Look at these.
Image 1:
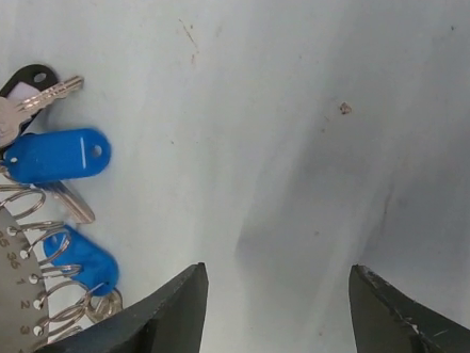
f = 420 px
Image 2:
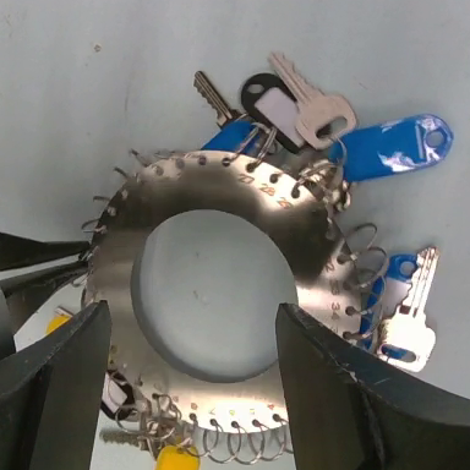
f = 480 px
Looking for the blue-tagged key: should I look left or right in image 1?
left
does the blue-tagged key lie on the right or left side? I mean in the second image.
right
